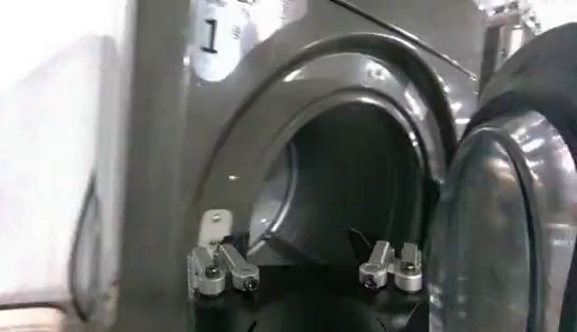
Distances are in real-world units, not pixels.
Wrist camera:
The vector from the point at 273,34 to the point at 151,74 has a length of 138 mm.
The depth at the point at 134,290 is 305 mm.
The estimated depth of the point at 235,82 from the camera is 317 mm.
